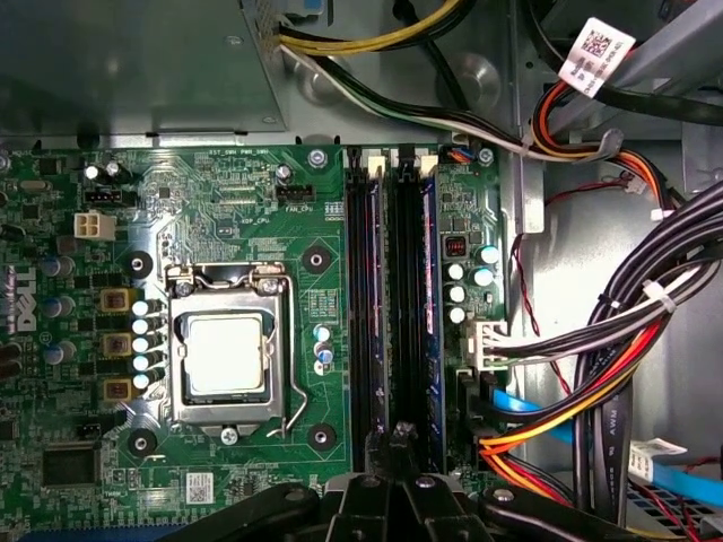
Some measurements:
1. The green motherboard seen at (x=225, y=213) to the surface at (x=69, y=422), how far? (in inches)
4.3 in
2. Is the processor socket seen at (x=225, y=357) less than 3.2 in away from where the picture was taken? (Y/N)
N
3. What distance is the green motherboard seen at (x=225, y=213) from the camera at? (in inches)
7.5 in
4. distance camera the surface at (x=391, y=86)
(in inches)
8.0 in
